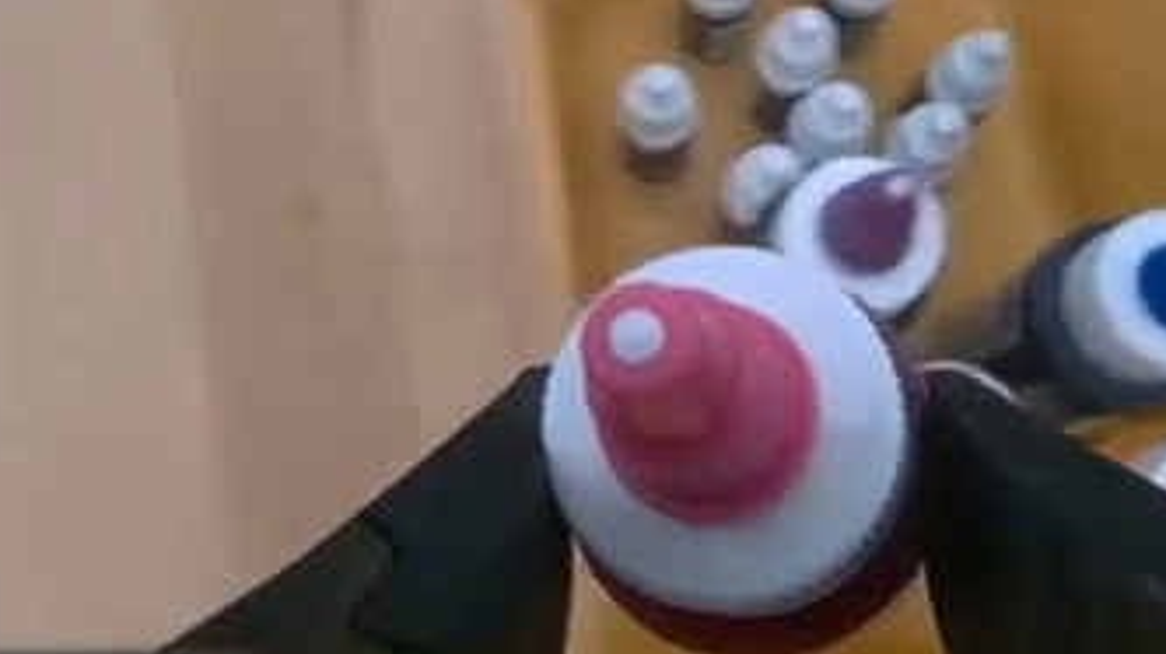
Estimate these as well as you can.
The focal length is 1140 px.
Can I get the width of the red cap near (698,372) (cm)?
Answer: 1.6 centimeters
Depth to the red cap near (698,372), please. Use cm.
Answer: 7.5 centimeters
